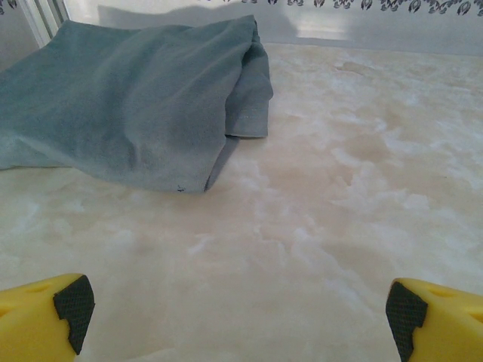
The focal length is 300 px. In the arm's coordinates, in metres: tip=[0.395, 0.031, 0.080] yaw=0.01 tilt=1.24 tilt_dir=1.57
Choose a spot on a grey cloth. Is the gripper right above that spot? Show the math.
Grey cloth: pixel (148, 108)
Going straight down, the gripper lands at: (231, 353)
Gap right in the picture ≈ -0.063 m
Gap up in the picture ≈ 0.141 m
Picture right, in the arm's axes = (cos(yaw), sin(yaw)) = (cos(0.01), sin(0.01)) = (1.000, 0.010)
Picture up, in the arm's axes = (-sin(yaw), cos(yaw)) = (-0.010, 1.000)
Move = gap right × picture right + gap up × picture up = -0.063 × (1.000, 0.010) + 0.141 × (-0.010, 1.000) = (-0.064, 0.140) m
Target = tip + move = (0.395, 0.031) + (-0.064, 0.140) = (0.331, 0.171) m
Distance to move = √((-0.064)² + 0.140²) = 0.154 m
Lined up (within 0.02 m)? 0.154 ≥ 0.02, so no
